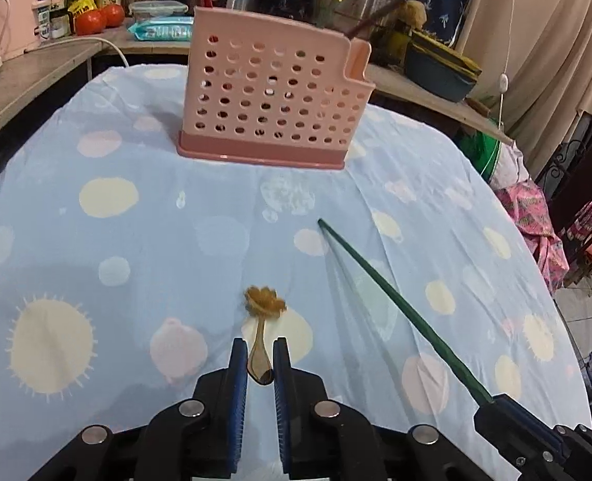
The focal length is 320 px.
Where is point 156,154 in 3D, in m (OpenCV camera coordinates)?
(-0.134, -0.087, 0.283)

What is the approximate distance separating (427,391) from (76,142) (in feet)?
1.295

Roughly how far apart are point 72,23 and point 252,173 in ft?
2.590

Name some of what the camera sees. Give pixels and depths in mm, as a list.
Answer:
- table (52, 249): 183 mm
- gold spoon (262, 314): 203 mm

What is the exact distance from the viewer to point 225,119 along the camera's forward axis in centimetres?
27.6

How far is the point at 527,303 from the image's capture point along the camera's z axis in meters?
0.304

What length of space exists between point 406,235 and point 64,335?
0.301 m

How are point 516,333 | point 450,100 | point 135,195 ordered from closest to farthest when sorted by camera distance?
point 135,195
point 516,333
point 450,100

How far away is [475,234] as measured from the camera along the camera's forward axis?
0.357 meters

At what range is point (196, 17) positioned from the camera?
0.206 meters

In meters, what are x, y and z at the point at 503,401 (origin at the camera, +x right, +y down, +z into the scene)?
(0.111, 0.079, 0.123)

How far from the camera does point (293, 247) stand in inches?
9.89

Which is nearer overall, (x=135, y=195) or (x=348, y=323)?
(x=348, y=323)

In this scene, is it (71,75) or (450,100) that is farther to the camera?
(450,100)

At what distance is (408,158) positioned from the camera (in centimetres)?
44.0

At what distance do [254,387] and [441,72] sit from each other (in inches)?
34.63

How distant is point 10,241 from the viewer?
6.81 inches

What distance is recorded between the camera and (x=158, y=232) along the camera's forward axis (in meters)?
0.223
